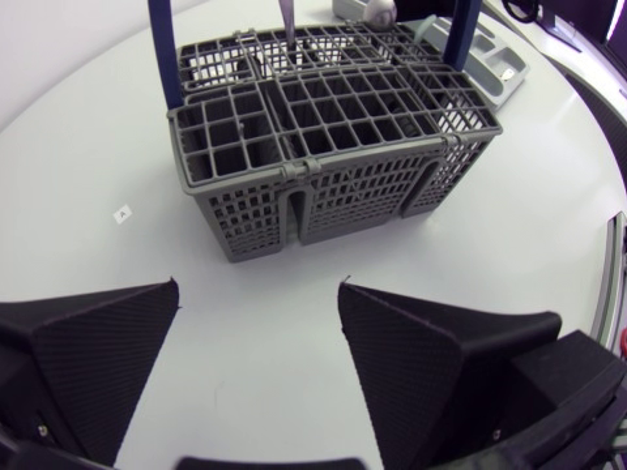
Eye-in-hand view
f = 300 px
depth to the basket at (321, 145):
162 millimetres
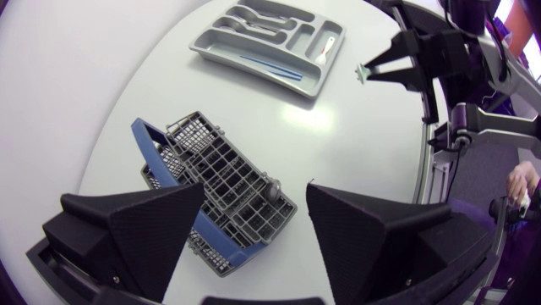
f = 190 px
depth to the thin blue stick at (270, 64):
457 millimetres
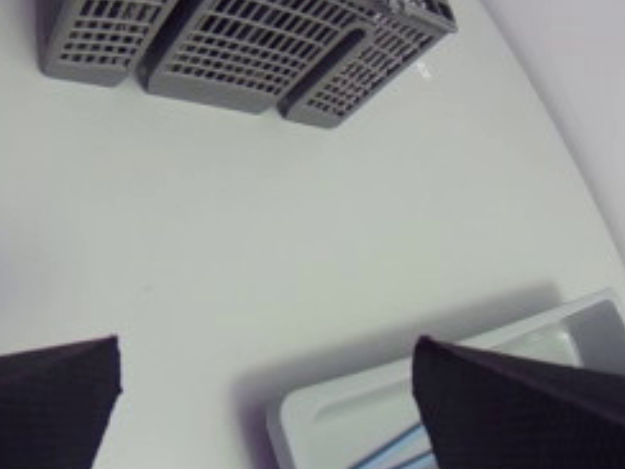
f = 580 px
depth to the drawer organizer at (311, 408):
257 millimetres
